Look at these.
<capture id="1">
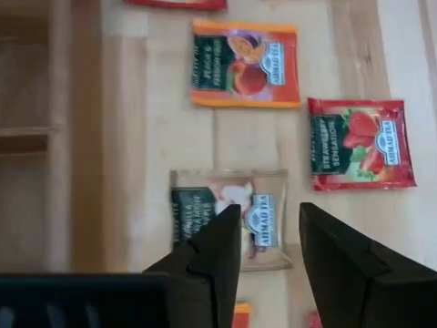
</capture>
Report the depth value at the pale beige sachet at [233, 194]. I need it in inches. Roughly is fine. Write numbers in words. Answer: eight inches
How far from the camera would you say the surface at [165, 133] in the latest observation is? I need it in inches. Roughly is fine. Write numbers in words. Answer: eight inches
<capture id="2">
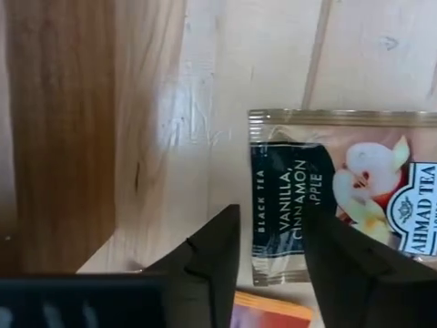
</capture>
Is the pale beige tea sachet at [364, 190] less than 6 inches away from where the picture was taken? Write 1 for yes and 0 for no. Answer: 1
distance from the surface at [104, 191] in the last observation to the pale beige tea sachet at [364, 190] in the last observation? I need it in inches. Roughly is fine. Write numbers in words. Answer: three inches
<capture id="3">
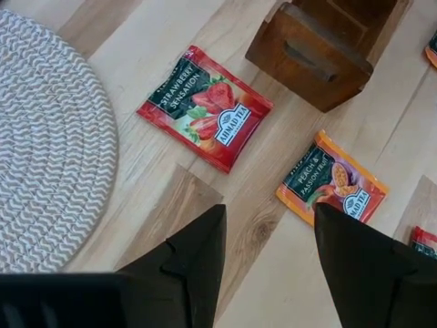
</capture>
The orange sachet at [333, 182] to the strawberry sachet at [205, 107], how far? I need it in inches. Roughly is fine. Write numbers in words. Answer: four inches
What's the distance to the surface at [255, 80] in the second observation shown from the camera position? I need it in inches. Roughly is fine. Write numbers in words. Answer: four inches
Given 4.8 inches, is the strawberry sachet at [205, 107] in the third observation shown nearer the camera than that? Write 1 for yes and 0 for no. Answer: 0
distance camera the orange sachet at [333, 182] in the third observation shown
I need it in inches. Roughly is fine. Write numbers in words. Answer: nine inches
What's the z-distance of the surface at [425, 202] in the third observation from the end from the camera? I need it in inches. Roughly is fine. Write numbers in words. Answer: eight inches
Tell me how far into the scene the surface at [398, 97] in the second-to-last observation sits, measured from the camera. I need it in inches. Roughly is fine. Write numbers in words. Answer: four inches
